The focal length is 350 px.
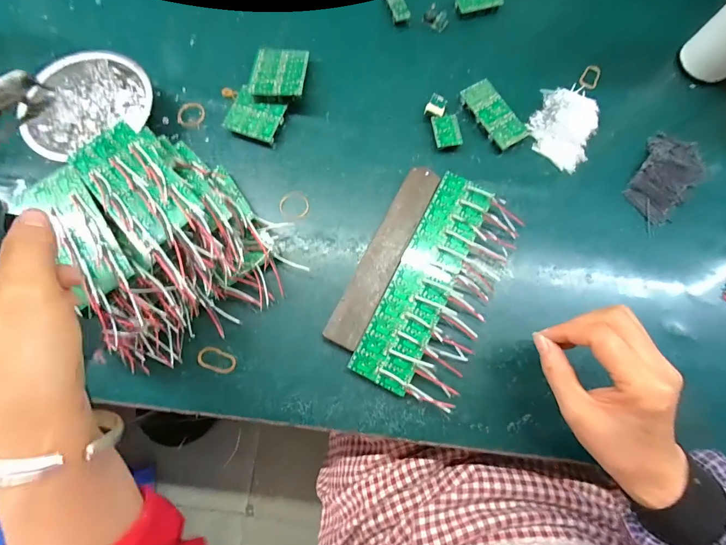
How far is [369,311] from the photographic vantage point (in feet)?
1.103

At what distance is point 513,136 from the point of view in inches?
14.95

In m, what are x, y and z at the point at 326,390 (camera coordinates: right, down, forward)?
(-0.033, 0.109, 0.335)

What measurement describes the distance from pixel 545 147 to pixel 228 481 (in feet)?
3.484

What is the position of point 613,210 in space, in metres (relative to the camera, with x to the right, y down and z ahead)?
(0.278, -0.070, 0.376)

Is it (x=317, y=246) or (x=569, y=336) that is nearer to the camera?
(x=569, y=336)

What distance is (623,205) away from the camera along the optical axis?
1.229 feet

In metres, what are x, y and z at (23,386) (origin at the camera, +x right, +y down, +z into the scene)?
(-0.155, 0.052, 0.170)

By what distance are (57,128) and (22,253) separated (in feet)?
0.926

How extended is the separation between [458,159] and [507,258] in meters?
0.126

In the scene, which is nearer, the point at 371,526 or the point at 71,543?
the point at 71,543

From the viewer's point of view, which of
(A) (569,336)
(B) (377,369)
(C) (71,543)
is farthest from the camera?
(B) (377,369)

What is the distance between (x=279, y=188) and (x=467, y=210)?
0.665 feet

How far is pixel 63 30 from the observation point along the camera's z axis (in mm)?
424

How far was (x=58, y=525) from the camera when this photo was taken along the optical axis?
0.644 feet

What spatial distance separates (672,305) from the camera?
0.347 metres

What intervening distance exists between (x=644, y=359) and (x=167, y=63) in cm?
55.1

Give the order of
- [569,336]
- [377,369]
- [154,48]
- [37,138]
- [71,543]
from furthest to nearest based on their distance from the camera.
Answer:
[154,48]
[37,138]
[377,369]
[569,336]
[71,543]

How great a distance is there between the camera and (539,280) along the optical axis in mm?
358

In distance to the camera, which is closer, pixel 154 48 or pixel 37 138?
pixel 37 138

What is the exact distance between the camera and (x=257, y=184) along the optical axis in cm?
38.2

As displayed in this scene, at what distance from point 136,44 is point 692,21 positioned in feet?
2.258

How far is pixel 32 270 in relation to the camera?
0.181 m
